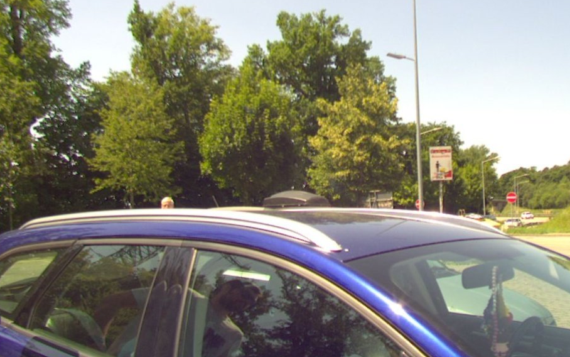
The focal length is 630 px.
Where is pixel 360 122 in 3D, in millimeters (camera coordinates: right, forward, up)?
(2825, 23670, 2035)

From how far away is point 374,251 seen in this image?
8.12ft

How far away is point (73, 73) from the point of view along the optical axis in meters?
44.8

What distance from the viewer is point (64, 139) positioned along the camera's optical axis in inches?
1525

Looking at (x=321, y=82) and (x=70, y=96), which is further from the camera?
(x=321, y=82)

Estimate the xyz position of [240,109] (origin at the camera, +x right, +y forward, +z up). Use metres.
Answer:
(-2.54, 35.81, 3.77)

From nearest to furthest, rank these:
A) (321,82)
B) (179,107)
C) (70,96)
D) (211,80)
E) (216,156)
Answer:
(216,156)
(70,96)
(179,107)
(211,80)
(321,82)

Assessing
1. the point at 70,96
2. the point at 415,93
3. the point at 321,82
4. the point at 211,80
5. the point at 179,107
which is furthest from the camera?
the point at 321,82

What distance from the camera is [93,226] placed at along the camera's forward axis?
2.39 m

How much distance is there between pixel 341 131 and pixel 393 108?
220cm

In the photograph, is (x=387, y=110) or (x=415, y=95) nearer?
(x=387, y=110)

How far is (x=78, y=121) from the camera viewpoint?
41.5m

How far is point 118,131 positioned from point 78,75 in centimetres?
1420

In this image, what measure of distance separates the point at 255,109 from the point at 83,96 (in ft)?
40.3

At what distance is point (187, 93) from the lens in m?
45.4

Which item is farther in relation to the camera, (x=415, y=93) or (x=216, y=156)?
(x=216, y=156)

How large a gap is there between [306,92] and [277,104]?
34.4 m

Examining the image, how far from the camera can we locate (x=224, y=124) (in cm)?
3558

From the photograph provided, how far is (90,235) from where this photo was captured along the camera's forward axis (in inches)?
91.4

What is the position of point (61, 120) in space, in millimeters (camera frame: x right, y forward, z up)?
(-14207, 40996, 3541)

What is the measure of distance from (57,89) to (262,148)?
1541cm

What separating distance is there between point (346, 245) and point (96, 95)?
141 ft

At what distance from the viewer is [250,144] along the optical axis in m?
35.4
